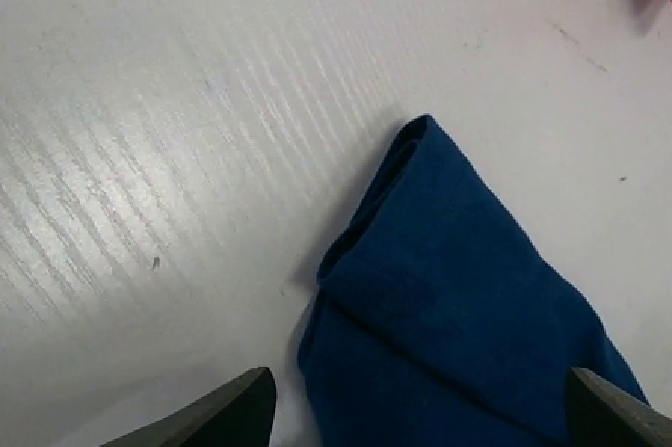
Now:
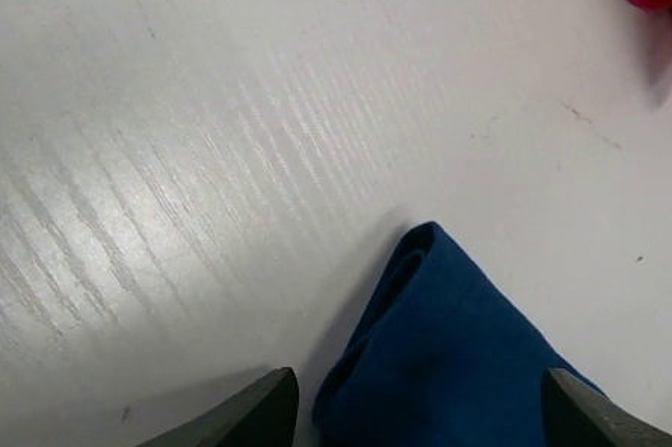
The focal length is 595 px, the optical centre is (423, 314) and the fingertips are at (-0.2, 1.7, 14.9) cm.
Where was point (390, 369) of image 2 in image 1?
[388, 244]
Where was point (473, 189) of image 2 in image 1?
[465, 93]
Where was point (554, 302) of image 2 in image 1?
[540, 209]
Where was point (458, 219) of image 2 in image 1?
[450, 118]
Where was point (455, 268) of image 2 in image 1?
[447, 158]
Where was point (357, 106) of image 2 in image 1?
[359, 5]
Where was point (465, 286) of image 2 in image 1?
[457, 176]
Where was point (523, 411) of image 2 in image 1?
[508, 302]
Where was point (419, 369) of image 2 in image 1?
[414, 246]
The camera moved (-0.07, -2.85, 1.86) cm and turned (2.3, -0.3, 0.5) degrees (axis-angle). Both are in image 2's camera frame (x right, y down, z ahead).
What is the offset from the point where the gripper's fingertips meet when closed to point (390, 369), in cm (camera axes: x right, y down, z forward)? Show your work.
Match in image 1: (388, 244)
Lens distortion: small
Without the rotation = (388, 244) rotated by (-2.3, 0.3, -0.5) degrees = (391, 268)
Disparity in y = 268 - 369 = -101 px
Pixels from centre = 268 - 314 = -46 px
Depth = (focal length × move down - pixels from centre × move ahead) / disparity = (595 × (-2.85) - (-46) × 1.86) / (-101) = (-1695.75 - (-85.56)) / (-101) = -1610.19 / (-101) = 15.9 cm
Right of the camera = (x - centre x) × depth / focal length = (390 - 423) × 15.9 / 595 = -0.9 cm
Down from the camera = (y - centre y) × depth / focal length = (369 - 314) × 15.9 / 595 = 1.5 cm
Offset = (right, down, depth) - fingertips = (-0.9, 1.5, 15.9) - (-0.2, 1.7, 14.9) = (-0.7, -0.2, 1.0) cm
Between the fingers? maybe
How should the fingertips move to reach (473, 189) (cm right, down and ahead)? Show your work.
Match in image 1: (465, 93)
Lens distortion: small
Without the rotation = (465, 93) rotated by (-2.3, 0.3, -0.5) degrees = (466, 119)
Disparity in y = 119 - 189 = -70 px
Pixels from centre = 119 - 314 = -195 px
Depth = (focal length × move down - pixels from centre × move ahead) / disparity = (595 × (-2.85) - (-195) × 1.86) / (-70) = (-1695.75 - (-362.7)) / (-70) = -1333.05 / (-70) = 19.0 cm
Right of the camera = (x - centre x) × depth / focal length = (473 - 423) × 19.0 / 595 = 1.6 cm
Down from the camera = (y - centre y) × depth / focal length = (189 - 314) × 19.0 / 595 = -4.0 cm
Offset = (right, down, depth) - fingertips = (1.6, -4.0, 19.0) - (-0.2, 1.7, 14.9) = (1.8, -5.7, 4.1) cm
Between the fingers? no
